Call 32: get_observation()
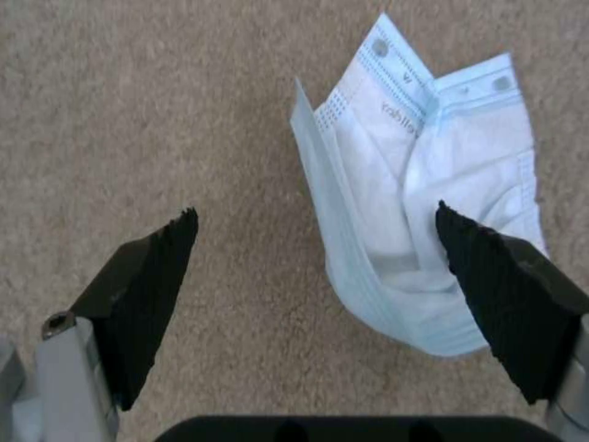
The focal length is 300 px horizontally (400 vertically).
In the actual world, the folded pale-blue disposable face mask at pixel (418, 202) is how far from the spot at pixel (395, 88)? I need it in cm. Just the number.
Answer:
4.1
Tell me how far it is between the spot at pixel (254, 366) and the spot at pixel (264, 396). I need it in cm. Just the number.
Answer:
1.2
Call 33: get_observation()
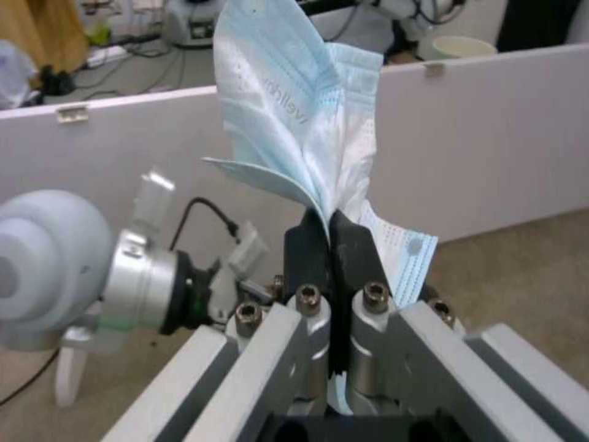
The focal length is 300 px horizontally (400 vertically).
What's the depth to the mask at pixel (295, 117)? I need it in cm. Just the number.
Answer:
13.3
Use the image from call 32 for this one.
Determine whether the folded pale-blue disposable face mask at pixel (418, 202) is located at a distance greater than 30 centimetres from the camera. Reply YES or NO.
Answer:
NO
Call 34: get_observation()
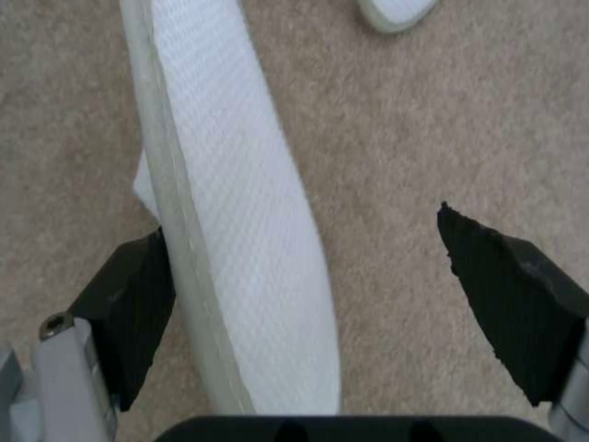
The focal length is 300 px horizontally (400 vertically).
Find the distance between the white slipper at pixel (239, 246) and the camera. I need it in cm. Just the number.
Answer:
12.1
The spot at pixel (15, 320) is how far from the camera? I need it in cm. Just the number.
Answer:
13.2
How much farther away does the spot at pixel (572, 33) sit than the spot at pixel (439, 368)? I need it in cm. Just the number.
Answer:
12.7
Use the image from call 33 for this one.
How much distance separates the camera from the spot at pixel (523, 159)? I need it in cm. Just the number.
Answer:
80.7
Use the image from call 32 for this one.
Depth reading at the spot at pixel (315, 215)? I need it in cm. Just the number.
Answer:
14.4
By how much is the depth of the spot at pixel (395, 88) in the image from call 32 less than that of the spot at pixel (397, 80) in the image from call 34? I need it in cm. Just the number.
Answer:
9.5
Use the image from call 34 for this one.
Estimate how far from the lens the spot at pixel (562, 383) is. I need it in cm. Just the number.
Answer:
7.5
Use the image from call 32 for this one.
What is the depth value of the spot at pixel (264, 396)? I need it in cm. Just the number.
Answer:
14.4
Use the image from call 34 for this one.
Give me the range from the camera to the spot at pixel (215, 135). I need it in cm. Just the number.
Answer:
12.5
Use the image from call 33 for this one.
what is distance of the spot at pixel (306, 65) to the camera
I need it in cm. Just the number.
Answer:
13.4
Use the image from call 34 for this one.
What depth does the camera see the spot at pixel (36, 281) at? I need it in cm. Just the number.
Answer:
13.7
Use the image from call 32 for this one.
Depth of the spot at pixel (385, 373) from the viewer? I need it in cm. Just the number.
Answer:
14.0
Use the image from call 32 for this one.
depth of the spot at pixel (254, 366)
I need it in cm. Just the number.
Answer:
14.5
